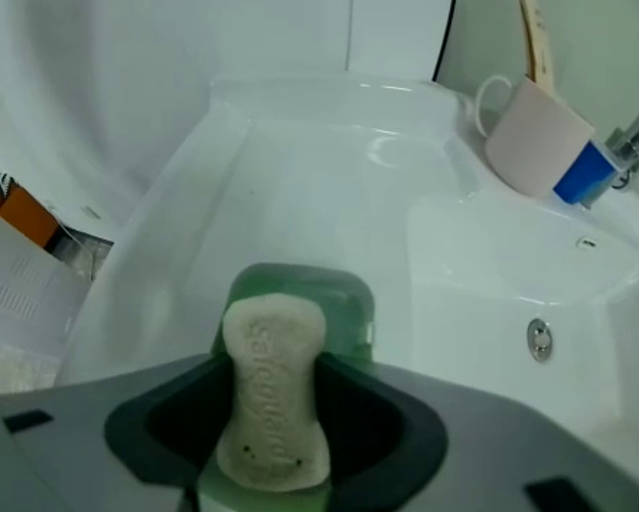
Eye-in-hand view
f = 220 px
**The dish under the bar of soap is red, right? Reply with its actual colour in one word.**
Green

**How far off is the green plastic soap dish near 346,306 from whoever took this picture? (in cm) A rough figure will do. Return JSON.**
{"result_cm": 11}

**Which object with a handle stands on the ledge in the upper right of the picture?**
A pale mug

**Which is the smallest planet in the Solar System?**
Mercury

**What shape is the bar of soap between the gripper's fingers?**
It is a long, rounded bar that narrows in the middle.

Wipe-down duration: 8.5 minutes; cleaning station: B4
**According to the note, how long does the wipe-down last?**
8.5 minutes

